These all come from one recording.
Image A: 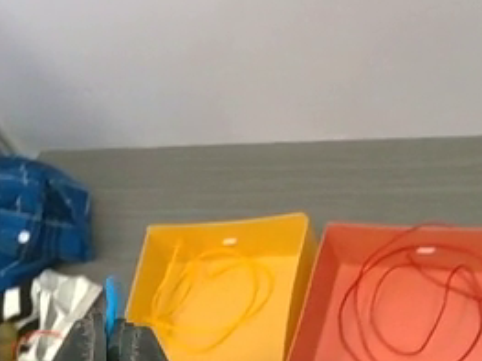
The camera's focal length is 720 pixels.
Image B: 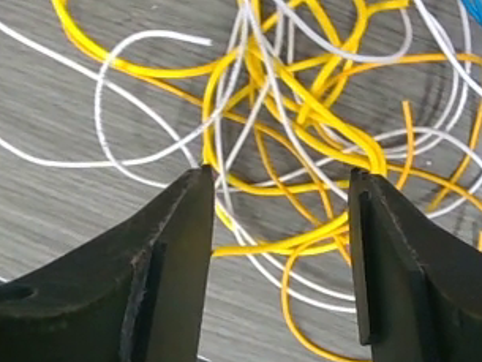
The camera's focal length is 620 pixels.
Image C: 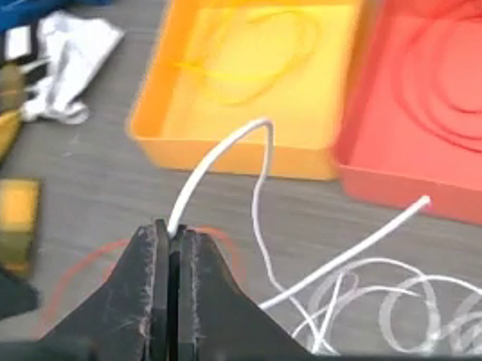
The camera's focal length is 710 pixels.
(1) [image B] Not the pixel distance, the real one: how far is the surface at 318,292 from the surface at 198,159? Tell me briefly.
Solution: 6.9cm or so.
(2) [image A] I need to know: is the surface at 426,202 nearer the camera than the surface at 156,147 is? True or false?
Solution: true
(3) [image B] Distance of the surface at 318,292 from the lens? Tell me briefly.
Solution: About 24.3cm.
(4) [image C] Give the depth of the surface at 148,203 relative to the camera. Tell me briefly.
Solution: Around 63.2cm.
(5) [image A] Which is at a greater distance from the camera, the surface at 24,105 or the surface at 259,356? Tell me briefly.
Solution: The surface at 24,105 sits farther back.
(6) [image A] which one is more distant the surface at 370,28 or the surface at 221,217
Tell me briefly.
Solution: The farther one is the surface at 221,217.
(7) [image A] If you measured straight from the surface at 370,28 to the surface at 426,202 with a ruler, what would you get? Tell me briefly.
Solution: Looks like 18.5cm.
